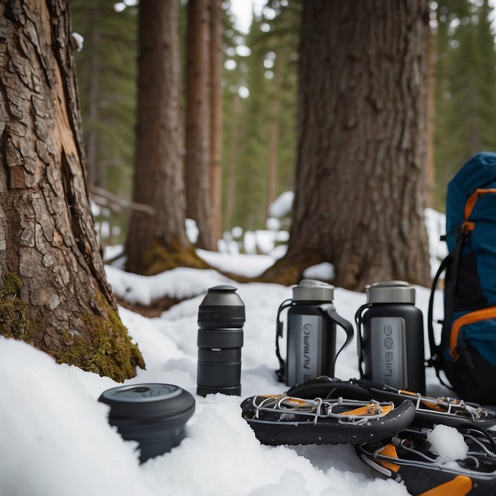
* **the grey insulated bottle seen at 391,337 breadth (cm):** 14.3
* **the black stacked container width (cm):** 9.1
* **camera range to the container lid seen at 146,403 (cm):** 58.6
